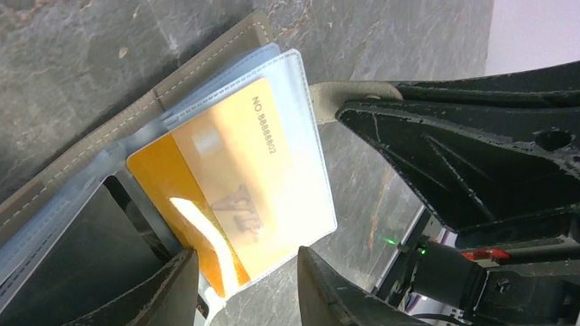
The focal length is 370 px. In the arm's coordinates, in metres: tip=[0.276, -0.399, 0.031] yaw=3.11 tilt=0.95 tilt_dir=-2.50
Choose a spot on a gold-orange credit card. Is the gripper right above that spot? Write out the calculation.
Gold-orange credit card: pixel (233, 176)
Going straight down, the gripper lands at: (232, 249)
Gap right in the picture ≈ -0.002 m
Gap up in the picture ≈ 0.033 m
Picture right, in the arm's axes = (cos(yaw), sin(yaw)) = (cos(3.11), sin(3.11)) = (-1.000, 0.032)
Picture up, in the arm's axes = (-sin(yaw), cos(yaw)) = (-0.032, -1.000)
Move = gap right * picture right + gap up * picture up = -0.002 * (-1.000, 0.032) + 0.033 * (-0.032, -1.000) = (0.001, -0.033) m
Target = tip + move = (0.276, -0.399) + (0.001, -0.033) = (0.277, -0.432) m
Length of the move = sqrt(0.001^2 + (-0.033)^2) = 0.033 m
Lined up (within 0.02 m)? 0.033 >= 0.02, so no
